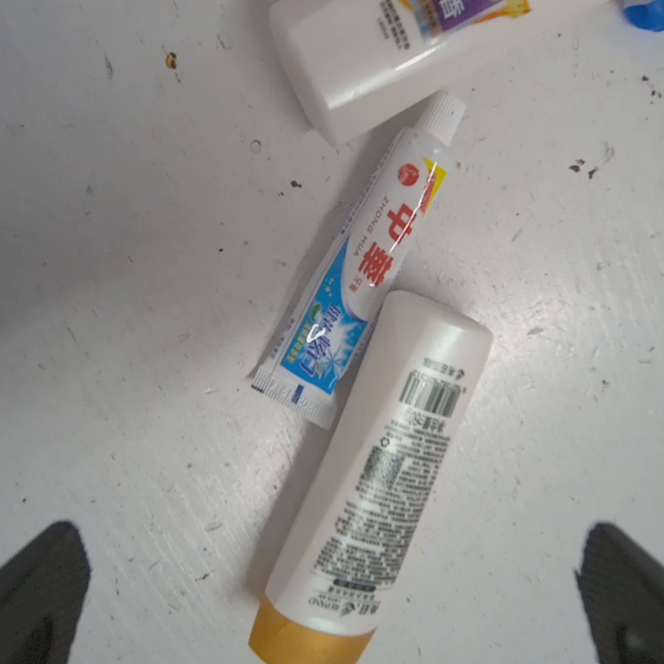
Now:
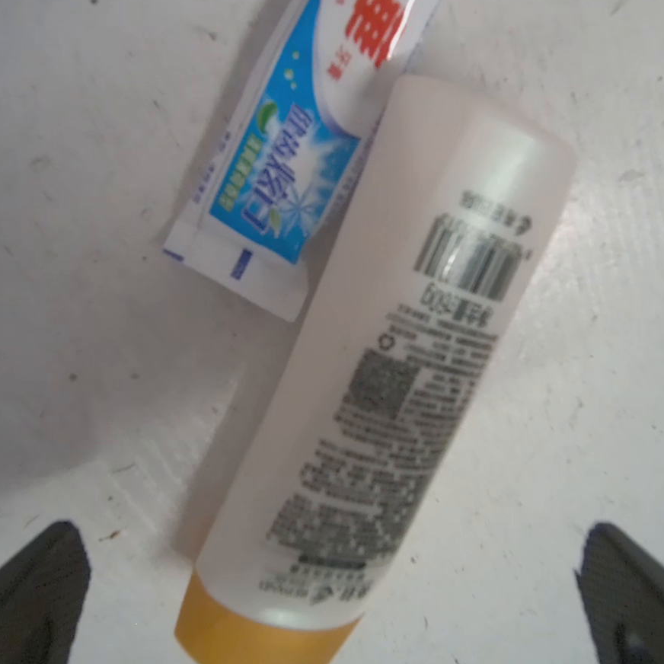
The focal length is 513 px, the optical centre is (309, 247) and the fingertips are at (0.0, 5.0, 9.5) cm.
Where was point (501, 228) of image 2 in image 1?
[446, 376]
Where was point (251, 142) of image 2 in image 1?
[306, 325]
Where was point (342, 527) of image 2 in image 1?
[360, 560]
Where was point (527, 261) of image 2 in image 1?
[464, 393]
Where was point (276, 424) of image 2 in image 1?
[316, 495]
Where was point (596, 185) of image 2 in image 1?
[513, 338]
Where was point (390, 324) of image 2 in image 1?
[386, 432]
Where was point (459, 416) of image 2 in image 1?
[430, 487]
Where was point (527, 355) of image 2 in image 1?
[478, 447]
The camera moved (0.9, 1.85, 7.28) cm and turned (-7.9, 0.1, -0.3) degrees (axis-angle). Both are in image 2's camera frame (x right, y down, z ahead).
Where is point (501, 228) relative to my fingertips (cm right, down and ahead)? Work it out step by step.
Same point in image 1: (446, 376)
Lens distortion: small, but non-square pixels can throw off triangulation
Estimated depth ≈ 8.9 cm
Right of the camera = (x - centre x) * depth / focal length = (501 - 309) * 8.9 / 513 = 3.3 cm
Down from the camera = (y - centre y) * depth / focal length = (228 - 247) * 8.9 / 513 = -0.3 cm
From the fingertips = (right, down, depth) - fingertips = (3.3, -0.3, 8.9) - (0.0, 5.0, 9.5) = (3.3, -5.3, -0.6) cm
If I closed now, would that point be between the fingertips? no
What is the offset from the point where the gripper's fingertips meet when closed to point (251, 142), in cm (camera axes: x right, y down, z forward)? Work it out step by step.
Same point in image 1: (306, 325)
Lens distortion: small, but non-square pixels can throw off triangulation
Estimated depth ≈ 9.4 cm
Right of the camera = (x - centre x) * depth / focal length = (251 - 309) * 9.4 / 513 = -1.1 cm
Down from the camera = (y - centre y) * depth / focal length = (142 - 247) * 9.4 / 513 = -1.9 cm
From the fingertips = (right, down, depth) - fingertips = (-1.1, -1.9, 9.4) - (0.0, 5.0, 9.5) = (-1.1, -6.9, -0.1) cm
If I closed now, would that point be between the fingertips? no
